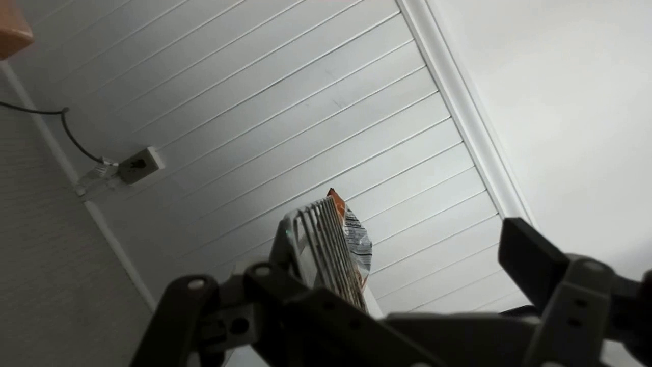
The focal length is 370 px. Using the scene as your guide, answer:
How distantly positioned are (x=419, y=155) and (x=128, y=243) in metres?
0.936

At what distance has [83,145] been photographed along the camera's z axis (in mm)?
1122

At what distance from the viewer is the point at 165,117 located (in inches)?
43.64

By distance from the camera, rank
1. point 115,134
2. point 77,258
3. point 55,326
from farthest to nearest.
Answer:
1. point 115,134
2. point 77,258
3. point 55,326

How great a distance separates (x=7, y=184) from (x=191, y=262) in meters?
0.504

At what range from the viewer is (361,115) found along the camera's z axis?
1100 millimetres

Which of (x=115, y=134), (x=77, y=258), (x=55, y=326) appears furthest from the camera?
(x=115, y=134)

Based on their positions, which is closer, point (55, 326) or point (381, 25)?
point (55, 326)

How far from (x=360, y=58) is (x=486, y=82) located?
36.8 cm

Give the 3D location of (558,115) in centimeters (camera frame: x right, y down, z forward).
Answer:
(65.9, -20.4, 107.5)

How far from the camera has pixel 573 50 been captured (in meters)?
1.047

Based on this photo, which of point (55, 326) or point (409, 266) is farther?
point (409, 266)

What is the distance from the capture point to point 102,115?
3.639 ft

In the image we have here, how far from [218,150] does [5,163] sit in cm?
51.8

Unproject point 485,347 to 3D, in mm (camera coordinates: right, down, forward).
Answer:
(36, 37, 85)

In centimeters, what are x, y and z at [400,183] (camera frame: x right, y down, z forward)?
(21.6, -0.7, 113.0)

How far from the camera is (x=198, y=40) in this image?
1.071 meters

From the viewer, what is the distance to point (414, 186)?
1.130m

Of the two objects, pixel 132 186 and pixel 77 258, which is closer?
pixel 77 258

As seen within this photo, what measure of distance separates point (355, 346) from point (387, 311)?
1.203 metres

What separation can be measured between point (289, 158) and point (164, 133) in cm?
37.9

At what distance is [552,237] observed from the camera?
112.5 centimetres

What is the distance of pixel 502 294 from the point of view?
1.170m
